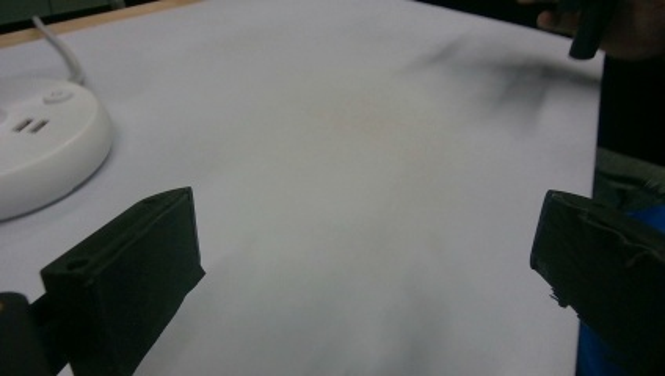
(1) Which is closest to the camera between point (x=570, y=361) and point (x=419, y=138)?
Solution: Point (x=570, y=361)
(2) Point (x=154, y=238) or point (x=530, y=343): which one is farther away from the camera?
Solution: Point (x=530, y=343)
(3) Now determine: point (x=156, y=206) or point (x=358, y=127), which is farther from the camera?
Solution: Point (x=358, y=127)
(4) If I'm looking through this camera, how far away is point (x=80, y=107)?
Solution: 21.0cm
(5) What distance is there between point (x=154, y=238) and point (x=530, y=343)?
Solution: 16.4cm
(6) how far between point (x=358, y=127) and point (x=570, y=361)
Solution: 19.4cm
